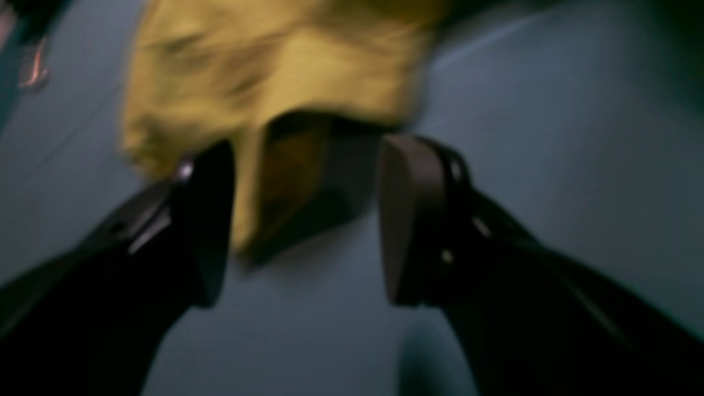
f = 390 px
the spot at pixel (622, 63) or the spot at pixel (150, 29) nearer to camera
the spot at pixel (622, 63)
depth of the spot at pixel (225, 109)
approximately 17.2 cm
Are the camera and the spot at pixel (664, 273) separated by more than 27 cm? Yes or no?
no
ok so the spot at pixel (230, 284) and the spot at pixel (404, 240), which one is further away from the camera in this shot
the spot at pixel (230, 284)
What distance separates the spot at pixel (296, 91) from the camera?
approximately 14.8 cm
